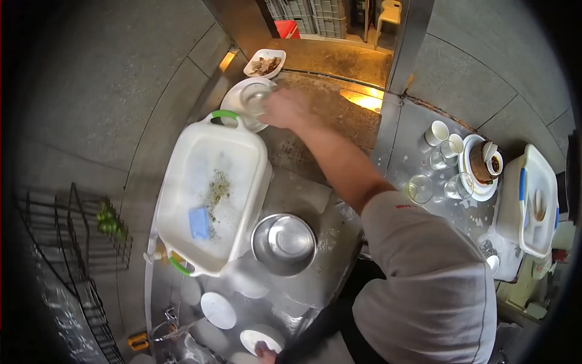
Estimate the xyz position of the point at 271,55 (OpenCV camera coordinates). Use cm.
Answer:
(-9.9, -49.4, 63.7)

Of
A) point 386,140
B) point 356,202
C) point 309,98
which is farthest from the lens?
point 309,98

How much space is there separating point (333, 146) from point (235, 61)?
1.814 ft

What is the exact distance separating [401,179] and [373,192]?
251mm

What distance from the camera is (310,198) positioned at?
55.7 cm

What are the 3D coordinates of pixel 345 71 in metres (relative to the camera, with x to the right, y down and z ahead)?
(0.187, -0.393, 0.596)

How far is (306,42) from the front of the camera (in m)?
0.667

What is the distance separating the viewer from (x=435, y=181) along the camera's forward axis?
18.40 inches

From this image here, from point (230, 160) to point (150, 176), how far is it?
0.280m

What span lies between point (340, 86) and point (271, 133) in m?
0.300

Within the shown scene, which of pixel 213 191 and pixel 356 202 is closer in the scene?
pixel 356 202

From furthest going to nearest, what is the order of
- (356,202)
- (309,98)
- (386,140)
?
(309,98) > (386,140) > (356,202)

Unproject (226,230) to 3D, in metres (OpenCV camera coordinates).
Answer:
(-0.200, 0.154, 0.505)

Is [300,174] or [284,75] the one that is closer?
[300,174]

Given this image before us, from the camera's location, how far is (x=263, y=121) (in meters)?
0.416

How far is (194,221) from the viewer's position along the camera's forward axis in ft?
1.695

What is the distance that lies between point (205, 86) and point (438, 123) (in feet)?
2.536

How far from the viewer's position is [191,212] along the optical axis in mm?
524

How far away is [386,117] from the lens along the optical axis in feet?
1.773

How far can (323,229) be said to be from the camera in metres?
0.526

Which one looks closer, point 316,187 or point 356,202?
point 356,202

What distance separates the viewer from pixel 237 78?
2.094 ft

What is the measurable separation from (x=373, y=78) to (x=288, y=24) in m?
0.853
